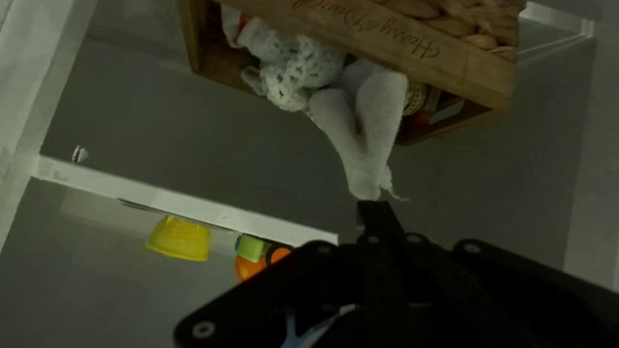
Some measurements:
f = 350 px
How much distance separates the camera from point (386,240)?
about 12.7 centimetres
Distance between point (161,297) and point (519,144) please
about 63.1 centimetres
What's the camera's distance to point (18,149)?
about 27.7 centimetres
